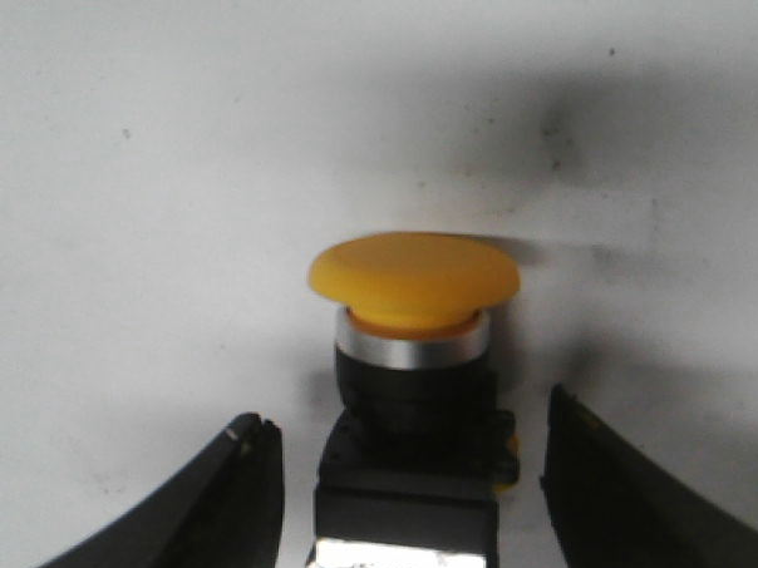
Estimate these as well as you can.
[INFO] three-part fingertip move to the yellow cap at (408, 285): left by 1 mm; up by 35 mm; back by 1 mm
